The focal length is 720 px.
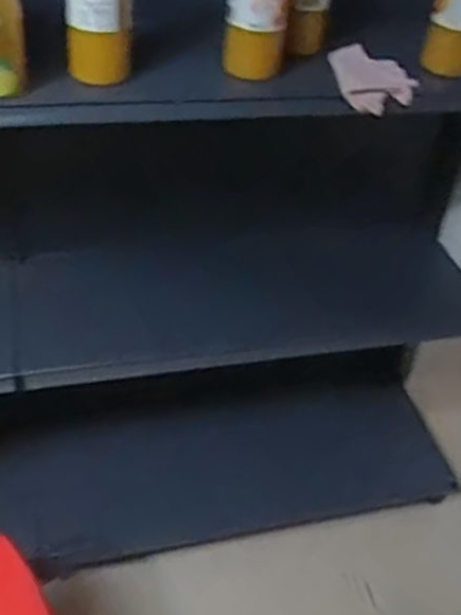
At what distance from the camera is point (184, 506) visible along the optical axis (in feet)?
5.487

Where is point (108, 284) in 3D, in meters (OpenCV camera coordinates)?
(-0.226, -0.044, 1.332)

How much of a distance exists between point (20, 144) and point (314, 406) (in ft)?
2.979

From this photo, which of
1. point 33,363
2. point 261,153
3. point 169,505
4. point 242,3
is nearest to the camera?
point 242,3

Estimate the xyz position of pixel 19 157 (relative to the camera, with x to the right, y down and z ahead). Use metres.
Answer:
(-0.371, -0.264, 1.238)

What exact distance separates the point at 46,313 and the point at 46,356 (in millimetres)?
81

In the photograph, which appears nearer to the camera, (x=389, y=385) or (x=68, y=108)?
(x=68, y=108)

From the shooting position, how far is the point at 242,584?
1.693 m

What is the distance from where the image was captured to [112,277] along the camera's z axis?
1328 mm

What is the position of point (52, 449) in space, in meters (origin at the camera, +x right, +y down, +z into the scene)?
(-0.383, 0.300, 1.583)

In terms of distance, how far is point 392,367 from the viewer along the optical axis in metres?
1.685

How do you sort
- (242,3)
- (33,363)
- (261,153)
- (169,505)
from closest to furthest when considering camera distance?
(242,3) < (261,153) < (33,363) < (169,505)

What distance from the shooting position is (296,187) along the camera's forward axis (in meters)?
1.345

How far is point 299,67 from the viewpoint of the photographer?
3.482 ft

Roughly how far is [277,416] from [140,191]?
2.308 ft

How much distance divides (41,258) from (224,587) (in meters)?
0.866

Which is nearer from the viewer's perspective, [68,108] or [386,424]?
[68,108]

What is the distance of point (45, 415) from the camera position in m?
1.578

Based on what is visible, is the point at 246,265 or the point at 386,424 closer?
the point at 246,265

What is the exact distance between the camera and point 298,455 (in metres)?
1.738

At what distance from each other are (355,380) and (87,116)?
3.227 feet

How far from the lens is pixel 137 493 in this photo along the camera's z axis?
1644mm

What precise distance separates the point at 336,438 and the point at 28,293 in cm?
81.6
